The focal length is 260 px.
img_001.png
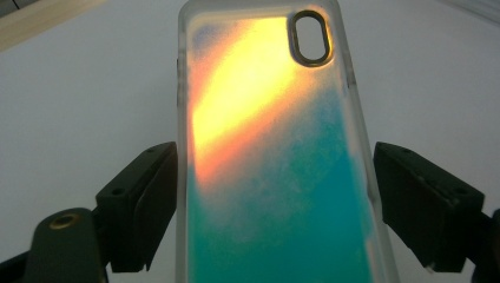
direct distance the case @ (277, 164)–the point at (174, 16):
213 millimetres
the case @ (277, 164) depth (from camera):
83 millimetres
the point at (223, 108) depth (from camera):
89 millimetres
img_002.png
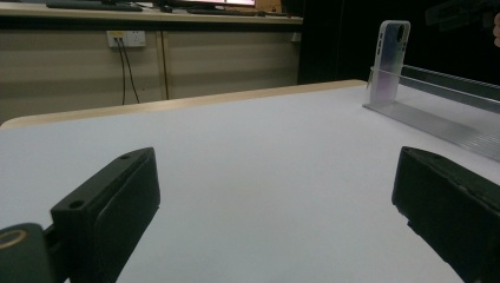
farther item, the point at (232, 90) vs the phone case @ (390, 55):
the point at (232, 90)
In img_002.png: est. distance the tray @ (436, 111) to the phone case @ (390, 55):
131 millimetres
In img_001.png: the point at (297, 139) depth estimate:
85 millimetres
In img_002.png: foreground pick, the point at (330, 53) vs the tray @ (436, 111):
the tray @ (436, 111)
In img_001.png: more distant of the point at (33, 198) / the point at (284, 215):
the point at (33, 198)
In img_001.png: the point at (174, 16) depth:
237 millimetres
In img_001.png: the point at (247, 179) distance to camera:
82 millimetres
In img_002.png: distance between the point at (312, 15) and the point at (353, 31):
225 millimetres
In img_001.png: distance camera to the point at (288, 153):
84 millimetres
